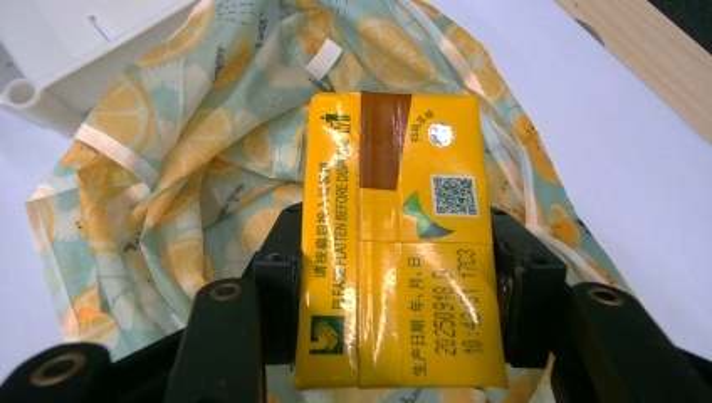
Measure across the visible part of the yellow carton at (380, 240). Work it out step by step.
Real size ≈ 4.2 cm
Endpoints: (303, 240), (491, 240)
Size in the image = 491 - 303 = 188 px
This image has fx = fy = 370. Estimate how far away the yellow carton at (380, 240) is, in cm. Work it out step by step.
Depth = focal length * real size / size in the image = 370 * 4.2 / 188 = 8.3 cm
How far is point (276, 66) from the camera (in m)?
0.192
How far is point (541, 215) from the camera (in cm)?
19.5
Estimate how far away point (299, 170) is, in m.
0.203
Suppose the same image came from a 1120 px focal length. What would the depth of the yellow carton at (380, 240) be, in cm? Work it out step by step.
Depth = focal length * real size / size in the image = 1120 * 4.2 / 188 = 25.0 cm
